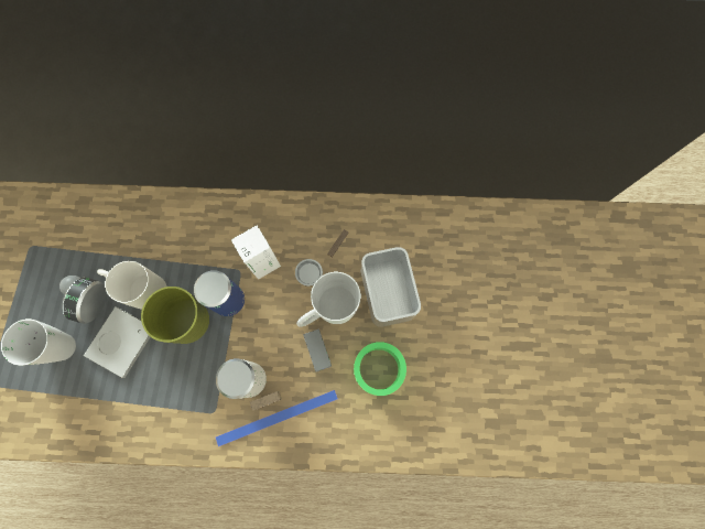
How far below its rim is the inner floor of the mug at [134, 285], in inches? 4
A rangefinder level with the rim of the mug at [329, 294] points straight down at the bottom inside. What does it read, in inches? 4
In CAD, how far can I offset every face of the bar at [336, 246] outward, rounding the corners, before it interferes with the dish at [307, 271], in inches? 1
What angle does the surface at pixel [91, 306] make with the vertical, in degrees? 0
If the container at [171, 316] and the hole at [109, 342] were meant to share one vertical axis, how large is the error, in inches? 6
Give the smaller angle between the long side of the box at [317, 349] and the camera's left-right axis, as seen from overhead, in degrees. 70
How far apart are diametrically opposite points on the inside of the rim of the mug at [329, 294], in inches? 3
